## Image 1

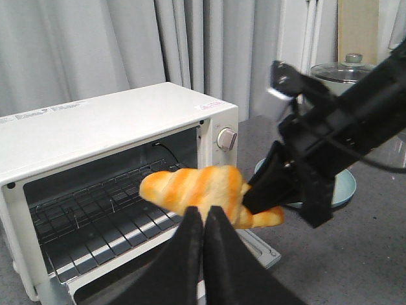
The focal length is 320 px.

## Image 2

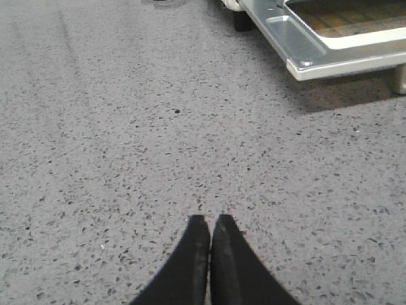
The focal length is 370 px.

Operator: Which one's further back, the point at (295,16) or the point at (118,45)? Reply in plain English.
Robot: The point at (118,45) is deeper.
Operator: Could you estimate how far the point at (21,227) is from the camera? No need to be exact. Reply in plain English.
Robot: It's 7 inches away.
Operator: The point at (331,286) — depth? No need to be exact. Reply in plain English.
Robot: The point at (331,286) sits about 6 inches away.
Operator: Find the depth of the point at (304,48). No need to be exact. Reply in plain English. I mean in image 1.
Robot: About 40 inches.
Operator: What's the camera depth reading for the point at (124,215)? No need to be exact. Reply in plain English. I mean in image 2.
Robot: Maybe 7 inches.
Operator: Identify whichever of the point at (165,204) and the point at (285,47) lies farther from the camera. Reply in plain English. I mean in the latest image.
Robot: the point at (285,47)
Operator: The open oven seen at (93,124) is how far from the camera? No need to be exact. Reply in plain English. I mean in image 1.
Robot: Roughly 18 inches from the viewpoint.
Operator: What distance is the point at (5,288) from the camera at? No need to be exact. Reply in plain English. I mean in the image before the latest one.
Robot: It's about 18 inches away.
